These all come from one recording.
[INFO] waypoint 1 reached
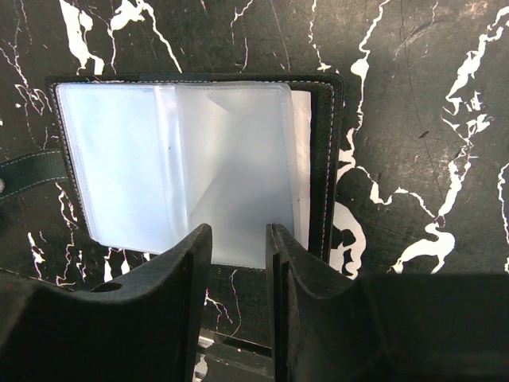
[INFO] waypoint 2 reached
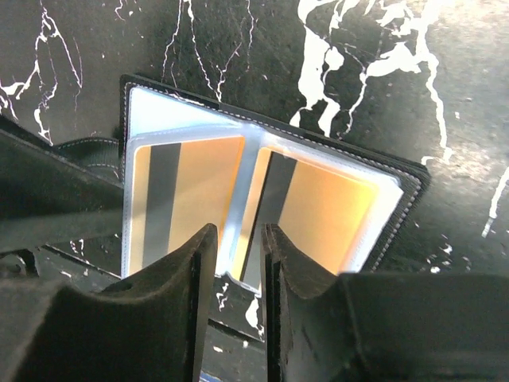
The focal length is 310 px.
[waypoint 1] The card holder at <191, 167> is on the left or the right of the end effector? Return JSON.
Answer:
{"answer": "left"}
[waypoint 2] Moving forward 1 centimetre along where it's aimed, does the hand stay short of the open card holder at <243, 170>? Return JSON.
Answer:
{"answer": true}
